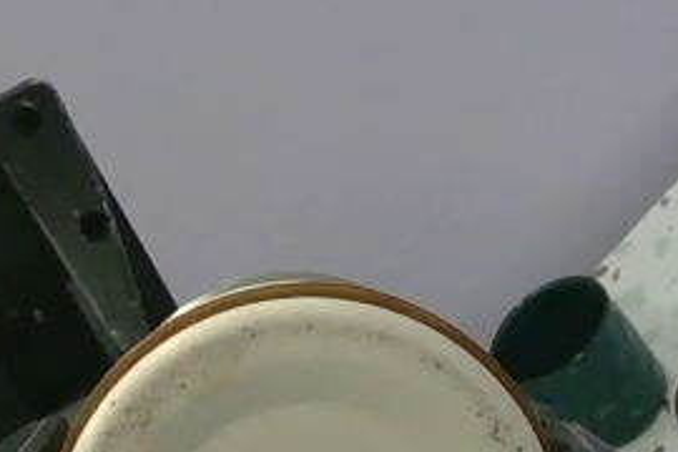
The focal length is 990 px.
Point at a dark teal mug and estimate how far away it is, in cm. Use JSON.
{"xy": [558, 325], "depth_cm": 67.5}
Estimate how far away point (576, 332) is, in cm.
67.6
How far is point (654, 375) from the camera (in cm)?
63.8
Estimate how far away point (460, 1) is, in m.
0.720
